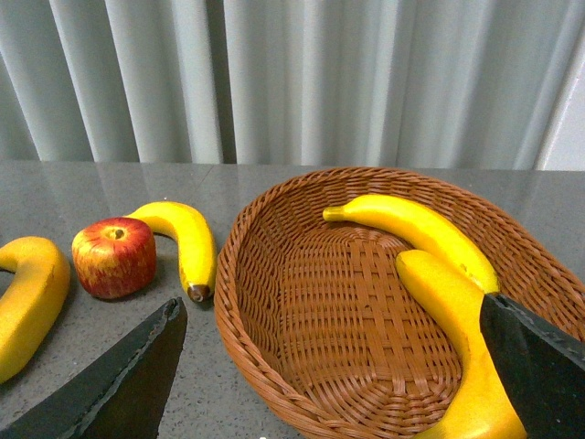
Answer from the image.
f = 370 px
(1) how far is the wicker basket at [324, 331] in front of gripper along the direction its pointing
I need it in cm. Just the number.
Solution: 12.9
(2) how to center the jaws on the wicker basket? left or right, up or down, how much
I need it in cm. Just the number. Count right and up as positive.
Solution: 1.6, -14.6
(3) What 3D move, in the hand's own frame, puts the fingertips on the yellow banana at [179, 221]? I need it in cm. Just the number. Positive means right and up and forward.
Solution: -13.0, -12.2, 26.0
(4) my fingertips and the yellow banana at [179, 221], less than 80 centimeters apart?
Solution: yes
